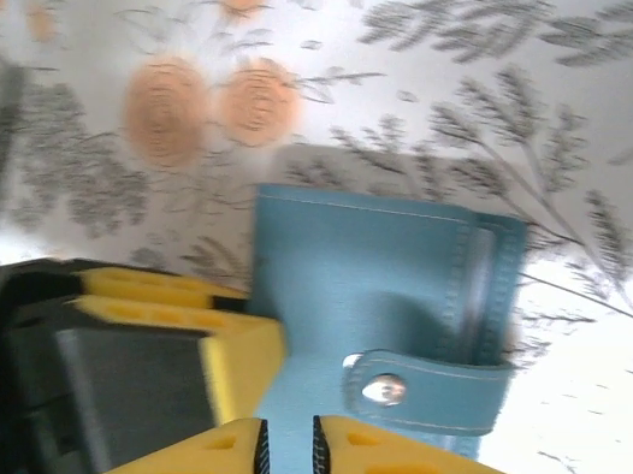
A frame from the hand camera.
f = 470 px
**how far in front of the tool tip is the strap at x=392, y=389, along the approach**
3.7 cm

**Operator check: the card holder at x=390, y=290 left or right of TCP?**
right

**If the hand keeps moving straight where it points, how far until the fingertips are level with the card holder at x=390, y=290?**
4.9 cm

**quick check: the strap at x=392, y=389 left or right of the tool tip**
right

